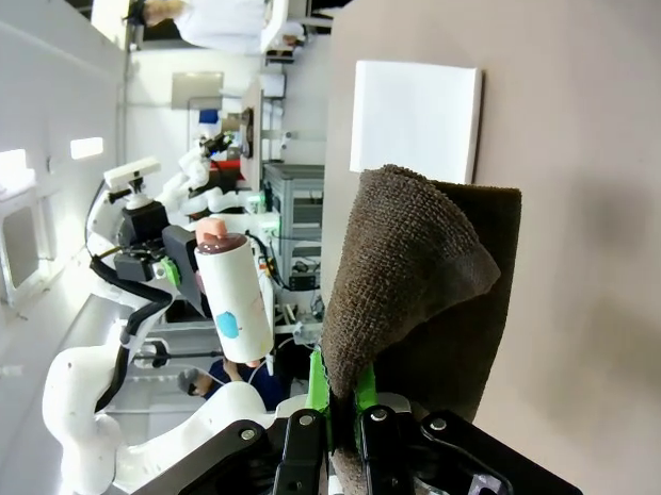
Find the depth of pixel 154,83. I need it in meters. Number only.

5.045

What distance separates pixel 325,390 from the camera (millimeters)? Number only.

114

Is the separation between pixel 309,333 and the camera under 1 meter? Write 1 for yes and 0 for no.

0

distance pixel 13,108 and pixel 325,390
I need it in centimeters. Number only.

314.6

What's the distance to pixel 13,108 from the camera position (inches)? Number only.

78.8

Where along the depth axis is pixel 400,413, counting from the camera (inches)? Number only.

4.0

